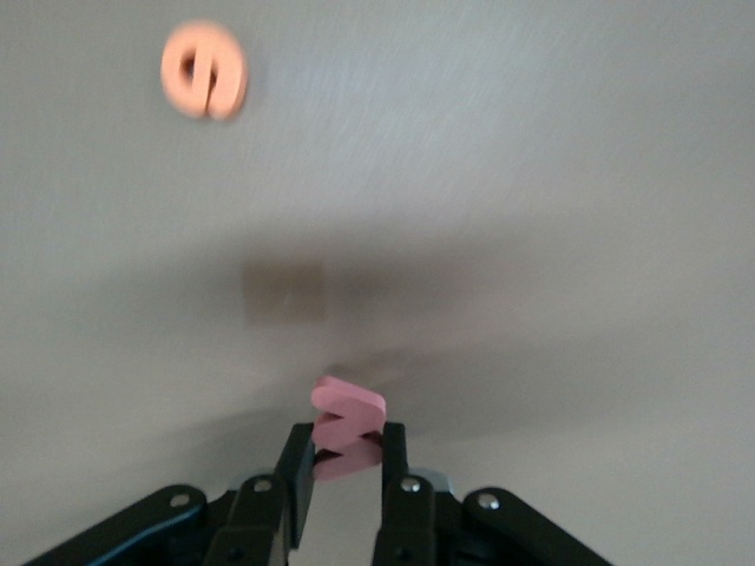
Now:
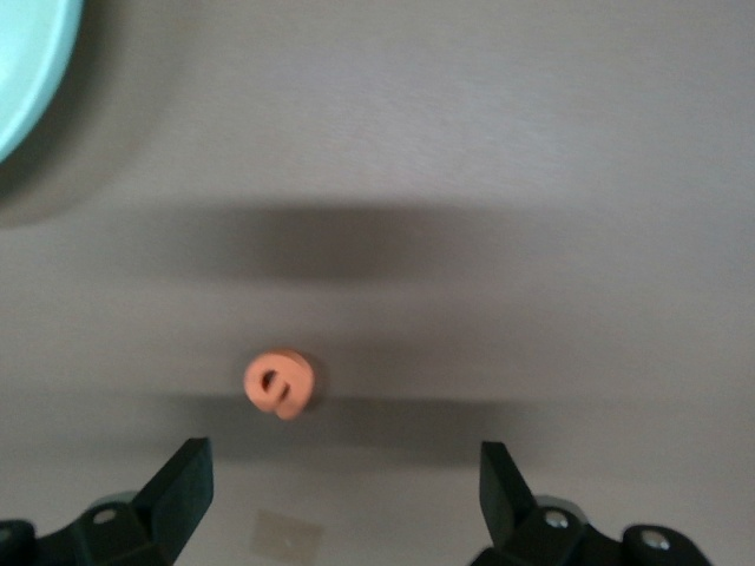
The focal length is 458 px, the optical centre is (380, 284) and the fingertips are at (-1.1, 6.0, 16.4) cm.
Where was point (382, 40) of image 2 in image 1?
out of view
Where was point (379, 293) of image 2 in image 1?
out of view
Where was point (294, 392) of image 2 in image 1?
[226, 70]
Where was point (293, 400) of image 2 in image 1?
[225, 84]
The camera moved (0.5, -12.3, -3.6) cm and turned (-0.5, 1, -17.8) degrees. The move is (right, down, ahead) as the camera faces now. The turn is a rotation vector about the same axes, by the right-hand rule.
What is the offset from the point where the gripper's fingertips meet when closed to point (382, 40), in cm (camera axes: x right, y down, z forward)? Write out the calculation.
Same point in image 1: out of view, so can't triangulate
Estimated depth ≈ 16.2 cm
Right of the camera = (x − centre x) × depth / focal length = (382 − 380) × 16.2 / 458 = 0.1 cm
Down from the camera = (y − centre y) × depth / focal length = (40 − 284) × 16.2 / 458 = -8.6 cm
From the fingertips = (right, down, depth) − fingertips = (0.1, -8.6, 16.2) − (-1.1, 6.0, 16.4) = (1.2, -14.6, -0.2) cm
If I closed now, would that point be between the fingertips? no
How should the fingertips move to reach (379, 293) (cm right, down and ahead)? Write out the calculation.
Same point in image 1: out of view, so can't triangulate
Estimated depth ≈ 17.9 cm
Right of the camera = (x − centre x) × depth / focal length = (379 − 380) × 17.9 / 458 = 0.0 cm
Down from the camera = (y − centre y) × depth / focal length = (293 − 284) × 17.9 / 458 = 0.4 cm
From the fingertips = (right, down, depth) − fingertips = (0.0, 0.4, 17.9) − (-1.1, 6.0, 16.4) = (1.1, -5.6, 1.5) cm
If I closed now, would that point be between the fingertips? no
